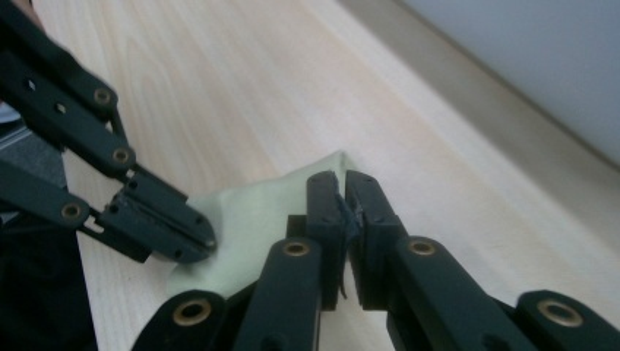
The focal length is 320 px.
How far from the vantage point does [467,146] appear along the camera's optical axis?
16.1cm

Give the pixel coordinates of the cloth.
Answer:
(252, 220)

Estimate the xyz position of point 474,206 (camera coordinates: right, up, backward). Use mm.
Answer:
(77, -15, -147)

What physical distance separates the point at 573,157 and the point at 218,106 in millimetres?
193

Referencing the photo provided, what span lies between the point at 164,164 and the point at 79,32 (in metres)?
0.167

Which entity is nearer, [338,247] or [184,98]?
[338,247]

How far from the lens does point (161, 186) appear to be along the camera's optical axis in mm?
121

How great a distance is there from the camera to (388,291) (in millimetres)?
72

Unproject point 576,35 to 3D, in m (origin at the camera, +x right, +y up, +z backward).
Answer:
(0.104, 0.054, -0.123)

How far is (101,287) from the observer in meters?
0.156

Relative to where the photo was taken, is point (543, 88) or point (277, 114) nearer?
point (543, 88)

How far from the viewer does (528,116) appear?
0.164m

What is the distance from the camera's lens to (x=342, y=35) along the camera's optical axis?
212 mm

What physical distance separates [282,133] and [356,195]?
4.13 inches

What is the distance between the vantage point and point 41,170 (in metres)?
1.075

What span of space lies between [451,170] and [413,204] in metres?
0.027

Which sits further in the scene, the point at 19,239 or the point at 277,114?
the point at 19,239

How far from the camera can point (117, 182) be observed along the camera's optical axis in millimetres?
184
